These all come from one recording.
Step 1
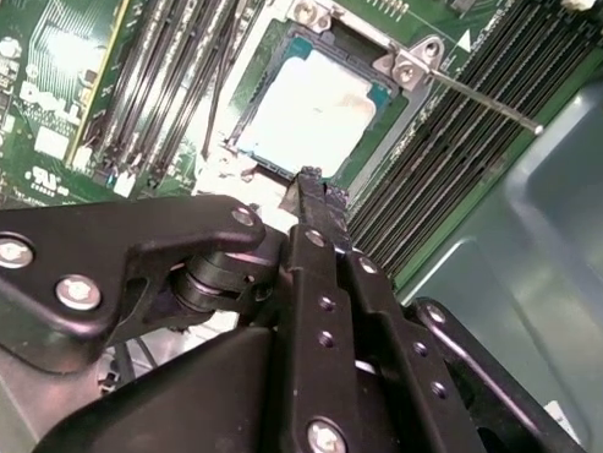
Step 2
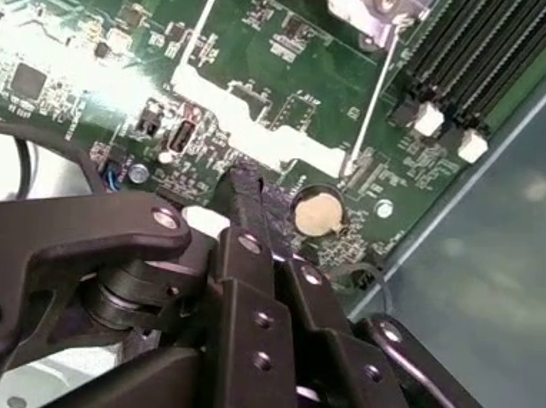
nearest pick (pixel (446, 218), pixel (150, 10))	Pixel (150, 10).
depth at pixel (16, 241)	8.2 centimetres.
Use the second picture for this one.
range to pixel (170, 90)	21.0 centimetres.
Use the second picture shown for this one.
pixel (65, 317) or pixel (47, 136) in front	Pixel (65, 317).
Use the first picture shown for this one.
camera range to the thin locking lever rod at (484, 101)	20.7 centimetres.
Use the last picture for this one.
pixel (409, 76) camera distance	21.3 centimetres.
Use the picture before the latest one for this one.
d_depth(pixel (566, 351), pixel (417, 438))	8.4 centimetres.
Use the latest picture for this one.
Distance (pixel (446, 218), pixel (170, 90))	11.9 centimetres.
